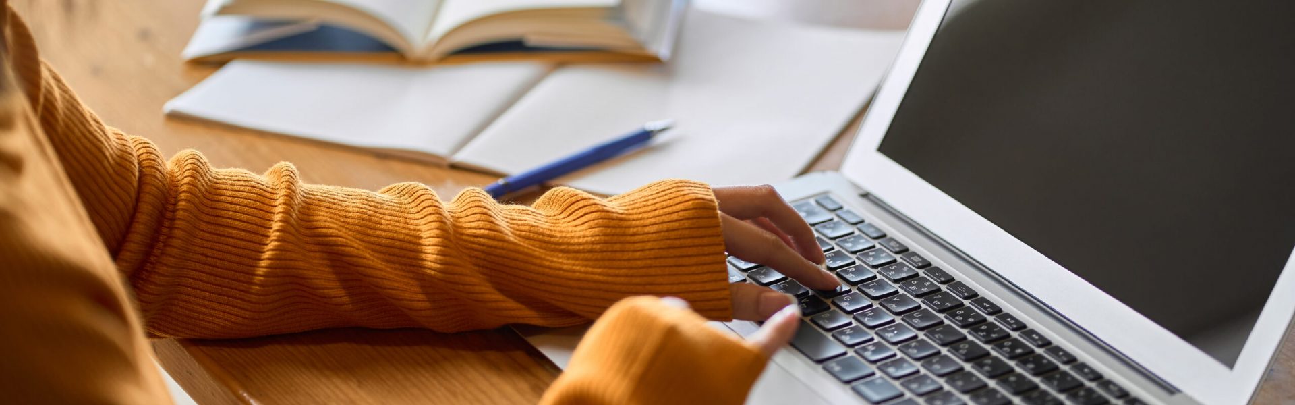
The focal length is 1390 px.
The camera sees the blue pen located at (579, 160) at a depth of 83 centimeters.
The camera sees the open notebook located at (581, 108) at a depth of 90 centimeters.
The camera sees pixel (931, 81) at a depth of 77 centimeters.
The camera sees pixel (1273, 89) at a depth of 64 centimeters.
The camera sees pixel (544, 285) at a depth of 67 centimeters.
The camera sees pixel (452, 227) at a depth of 69 centimeters.
